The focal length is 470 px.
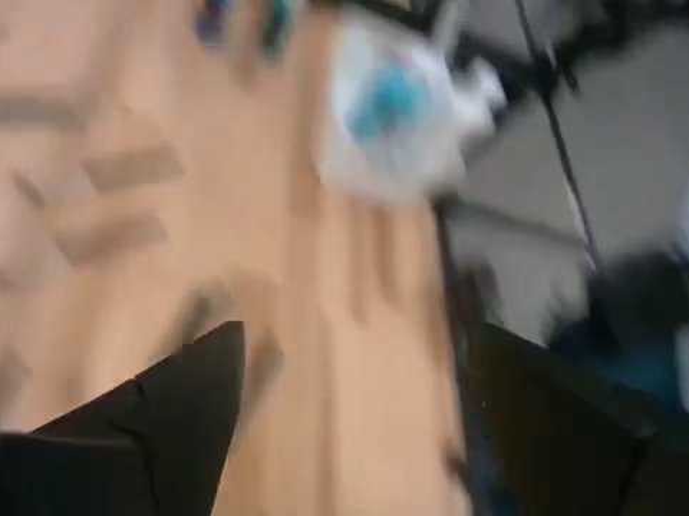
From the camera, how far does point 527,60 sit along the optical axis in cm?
76.7

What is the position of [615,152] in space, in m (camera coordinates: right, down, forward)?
(1.469, -0.573, 2.589)

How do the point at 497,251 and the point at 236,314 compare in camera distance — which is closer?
the point at 236,314

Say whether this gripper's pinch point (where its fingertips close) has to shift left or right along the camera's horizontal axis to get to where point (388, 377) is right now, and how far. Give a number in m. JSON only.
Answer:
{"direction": "right", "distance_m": 0.035}

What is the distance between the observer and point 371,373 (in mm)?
423

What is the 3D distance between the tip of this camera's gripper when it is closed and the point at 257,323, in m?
0.300

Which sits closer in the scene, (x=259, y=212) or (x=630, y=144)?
(x=259, y=212)

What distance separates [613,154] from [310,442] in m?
2.746

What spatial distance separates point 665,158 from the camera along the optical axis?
2.821 metres

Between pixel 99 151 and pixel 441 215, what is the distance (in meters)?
0.372

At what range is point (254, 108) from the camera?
513mm

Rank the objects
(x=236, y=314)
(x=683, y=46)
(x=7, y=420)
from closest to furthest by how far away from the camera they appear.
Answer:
(x=7, y=420) < (x=236, y=314) < (x=683, y=46)

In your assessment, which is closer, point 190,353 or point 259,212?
point 190,353

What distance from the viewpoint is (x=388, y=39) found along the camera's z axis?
550 millimetres

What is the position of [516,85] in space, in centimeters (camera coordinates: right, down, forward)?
(27.1, -27.4, 75.1)

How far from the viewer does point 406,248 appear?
1.688 feet

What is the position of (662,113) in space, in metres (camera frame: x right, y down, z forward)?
(2.064, -0.937, 3.106)

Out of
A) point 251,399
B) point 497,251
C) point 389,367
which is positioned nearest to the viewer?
point 251,399

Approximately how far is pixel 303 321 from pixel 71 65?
33.3 cm

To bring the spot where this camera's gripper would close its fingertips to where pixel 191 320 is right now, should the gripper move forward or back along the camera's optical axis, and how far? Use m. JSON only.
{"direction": "forward", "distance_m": 0.263}

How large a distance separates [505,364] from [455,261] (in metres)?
0.445

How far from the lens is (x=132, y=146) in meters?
0.423

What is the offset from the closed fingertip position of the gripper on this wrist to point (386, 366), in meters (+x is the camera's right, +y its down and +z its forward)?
(0.034, 0.081, 0.324)

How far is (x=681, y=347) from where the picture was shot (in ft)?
2.758

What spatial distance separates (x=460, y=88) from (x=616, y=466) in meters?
0.419

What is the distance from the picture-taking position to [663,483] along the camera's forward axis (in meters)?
0.057

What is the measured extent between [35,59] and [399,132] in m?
0.348
